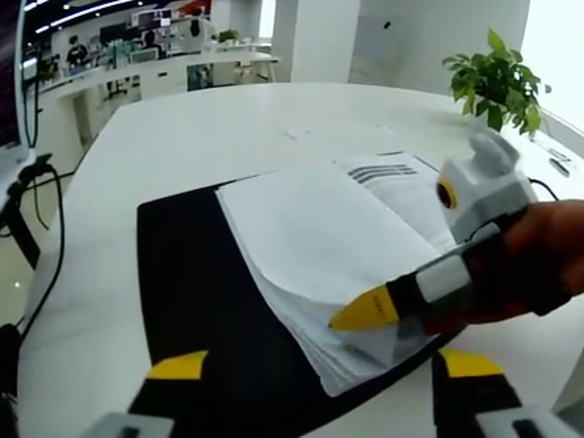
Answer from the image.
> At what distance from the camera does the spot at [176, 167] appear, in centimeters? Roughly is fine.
42 centimeters.
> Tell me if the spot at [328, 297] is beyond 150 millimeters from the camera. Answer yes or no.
Yes.
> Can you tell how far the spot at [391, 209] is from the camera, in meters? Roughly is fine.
0.34 meters.
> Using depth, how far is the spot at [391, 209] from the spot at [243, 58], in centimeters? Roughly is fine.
236 centimeters.
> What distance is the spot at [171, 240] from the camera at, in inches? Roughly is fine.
11 inches.
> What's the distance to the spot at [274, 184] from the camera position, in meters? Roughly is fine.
0.38 meters.
